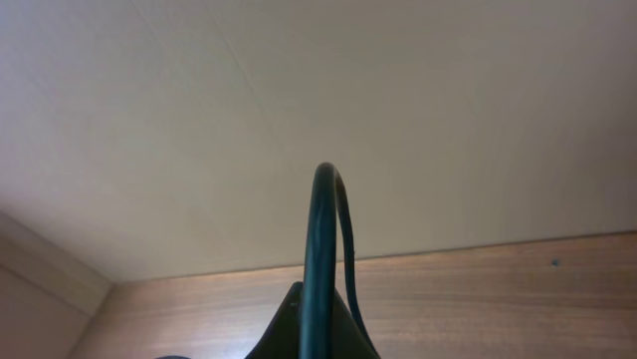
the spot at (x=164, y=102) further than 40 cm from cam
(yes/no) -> yes
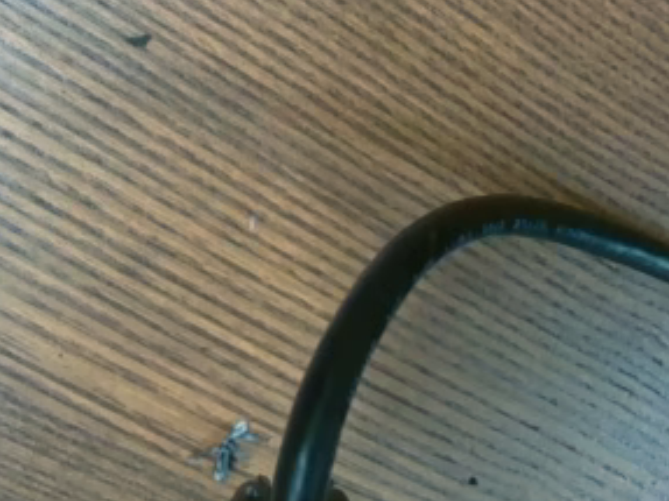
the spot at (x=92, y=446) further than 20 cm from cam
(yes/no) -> no
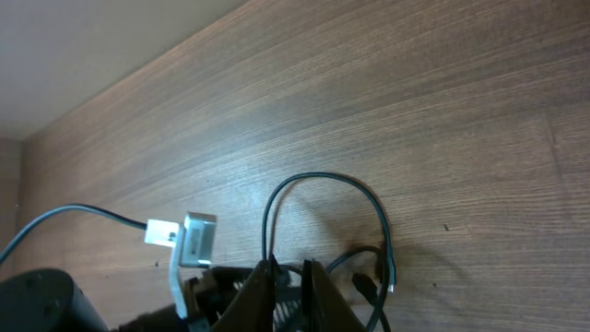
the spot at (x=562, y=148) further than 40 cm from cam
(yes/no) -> no
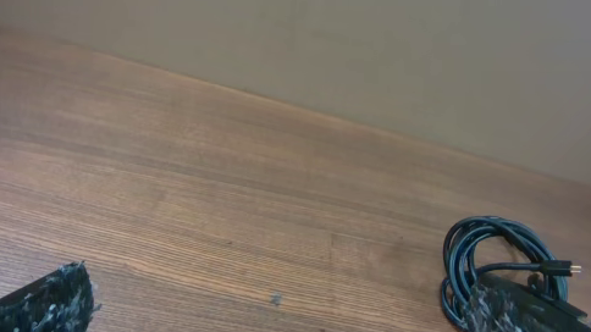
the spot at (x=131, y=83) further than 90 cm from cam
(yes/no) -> no
